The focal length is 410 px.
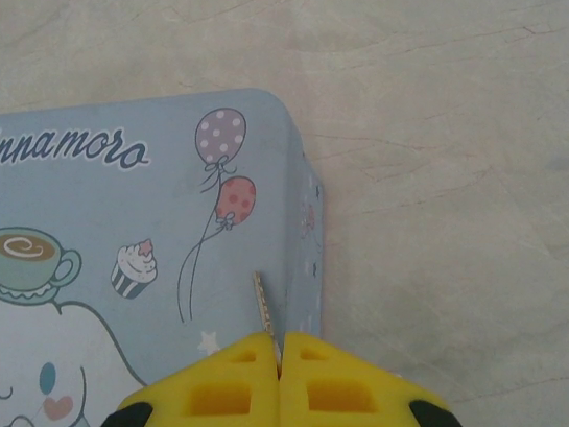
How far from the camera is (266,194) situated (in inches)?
4.51

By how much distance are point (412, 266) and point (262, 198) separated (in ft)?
0.265

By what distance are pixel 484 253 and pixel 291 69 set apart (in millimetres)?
120

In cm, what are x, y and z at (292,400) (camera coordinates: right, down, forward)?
(0.1, 2.9, 6.5)

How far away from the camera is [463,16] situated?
183 millimetres

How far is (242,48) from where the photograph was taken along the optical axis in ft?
0.686

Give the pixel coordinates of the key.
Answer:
(264, 306)

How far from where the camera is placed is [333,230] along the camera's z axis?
0.580 ft

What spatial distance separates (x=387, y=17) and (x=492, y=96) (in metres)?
0.061

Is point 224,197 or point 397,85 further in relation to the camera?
point 397,85

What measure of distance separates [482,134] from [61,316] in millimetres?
168

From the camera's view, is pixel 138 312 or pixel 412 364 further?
pixel 412 364

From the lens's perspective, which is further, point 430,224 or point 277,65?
point 277,65

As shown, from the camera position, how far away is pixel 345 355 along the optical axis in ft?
0.264

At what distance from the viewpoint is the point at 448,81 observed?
0.584 feet

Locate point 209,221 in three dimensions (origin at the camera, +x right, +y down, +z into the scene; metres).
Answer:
(-0.021, 0.002, 0.116)

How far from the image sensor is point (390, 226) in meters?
0.171

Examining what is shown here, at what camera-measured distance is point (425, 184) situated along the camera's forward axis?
0.562ft

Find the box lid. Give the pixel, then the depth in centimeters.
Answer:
(99, 222), 12.2 centimeters
